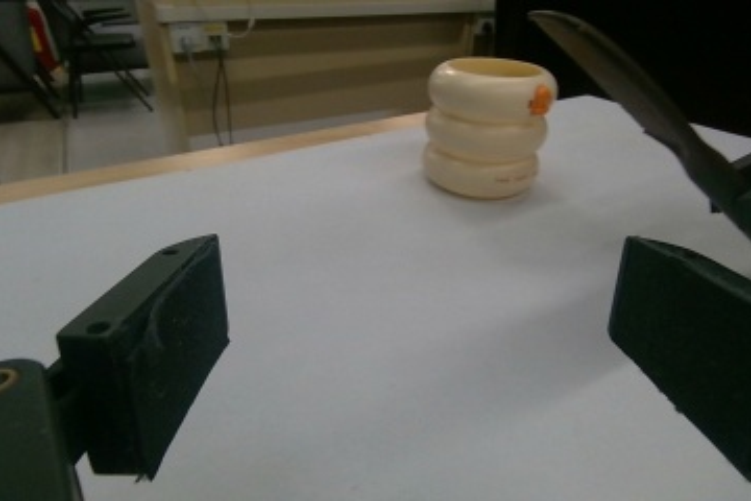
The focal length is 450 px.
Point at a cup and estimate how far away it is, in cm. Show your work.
Location: (491, 126)
Endpoints: (426, 124), (544, 131)
Apparent size = √((544 − 426)² + (131 − 124)²) = 118 px
Physical size ≈ 9.6 cm
Depth = focal length × physical size / apparent size = 450 × 9.6 / 118 = 36.6 cm
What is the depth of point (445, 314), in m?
0.266
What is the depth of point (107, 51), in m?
2.991
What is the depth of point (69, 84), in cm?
307.1
